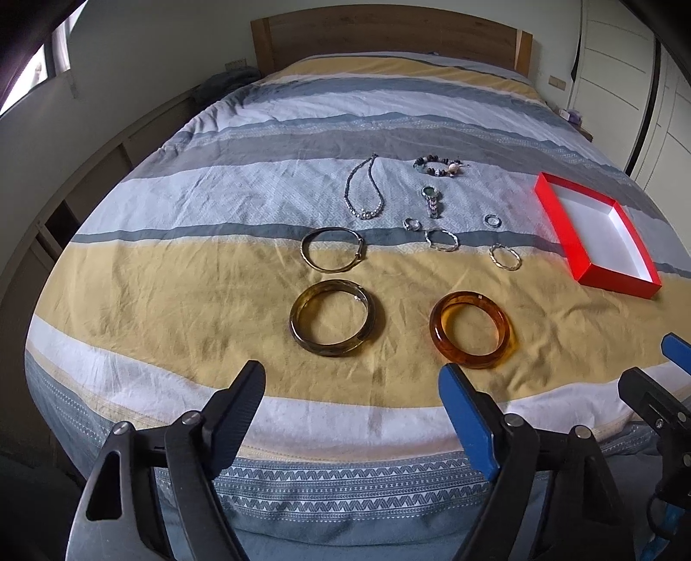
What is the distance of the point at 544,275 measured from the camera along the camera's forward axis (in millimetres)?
245

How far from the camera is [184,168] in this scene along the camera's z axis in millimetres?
441

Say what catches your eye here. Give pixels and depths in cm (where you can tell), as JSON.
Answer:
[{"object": "olive bangle", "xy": [331, 323]}, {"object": "beaded bracelet", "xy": [440, 166]}, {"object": "bead necklace", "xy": [364, 190]}, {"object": "wooden headboard", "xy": [388, 34]}, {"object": "pendant", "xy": [430, 199], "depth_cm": 32.6}, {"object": "thin gold bangle", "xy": [331, 249]}]

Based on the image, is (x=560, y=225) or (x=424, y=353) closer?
(x=424, y=353)

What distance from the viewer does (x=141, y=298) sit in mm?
250

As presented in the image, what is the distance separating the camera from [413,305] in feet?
0.778

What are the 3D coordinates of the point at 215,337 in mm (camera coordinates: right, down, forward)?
(-129, 41, 227)

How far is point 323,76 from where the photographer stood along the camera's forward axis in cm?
96.7

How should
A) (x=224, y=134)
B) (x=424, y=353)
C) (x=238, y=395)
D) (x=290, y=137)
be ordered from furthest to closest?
(x=224, y=134) → (x=290, y=137) → (x=424, y=353) → (x=238, y=395)

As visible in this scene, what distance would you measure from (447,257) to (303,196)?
8.08 inches

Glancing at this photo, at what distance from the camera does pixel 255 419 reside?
0.594 ft

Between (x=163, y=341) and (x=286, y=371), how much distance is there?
14.2 cm

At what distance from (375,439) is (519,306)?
18.5cm

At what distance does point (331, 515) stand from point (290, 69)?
1631 millimetres

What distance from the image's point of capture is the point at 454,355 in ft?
0.656

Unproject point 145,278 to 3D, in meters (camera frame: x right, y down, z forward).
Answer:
(-0.263, -0.020, 0.266)

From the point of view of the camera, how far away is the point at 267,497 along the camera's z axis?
0.446 feet

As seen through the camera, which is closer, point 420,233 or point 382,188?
point 420,233
